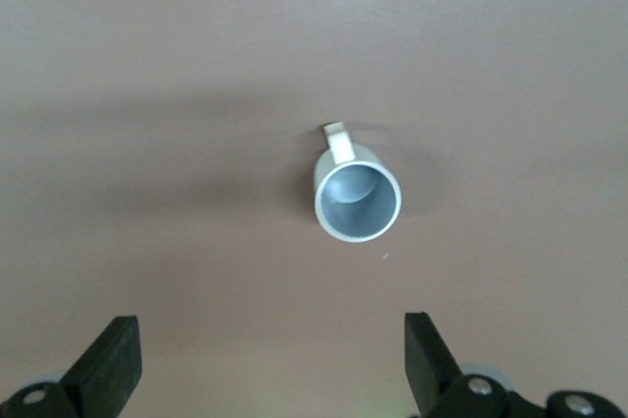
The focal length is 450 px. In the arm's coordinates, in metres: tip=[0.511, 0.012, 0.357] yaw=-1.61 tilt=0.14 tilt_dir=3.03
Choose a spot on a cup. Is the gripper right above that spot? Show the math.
Cup: at (358, 192)
Spot straight below the gripper: (293, 130)
Gap right in the image ≈ 0.073 m
Gap up in the image ≈ -0.069 m
Image right, in the arm's axes = (cos(yaw), sin(yaw)) = (cos(-1.61), sin(-1.61)) = (-0.039, -0.999)
Image up, in the arm's axes = (-sin(yaw), cos(yaw)) = (0.999, -0.039)
Move = gap right × image right + gap up × image up = 0.073 × (-0.039, -0.999) + (-0.069) × (0.999, -0.039) = (-0.072, -0.070) m
New position = tip + move = (0.511, 0.012) + (-0.072, -0.070) = (0.439, -0.058) m
Distance to move = √((-0.072)² + (-0.070)²) = 0.100 m
Lined up (within 0.02 m)? 0.100 ≥ 0.02, so no
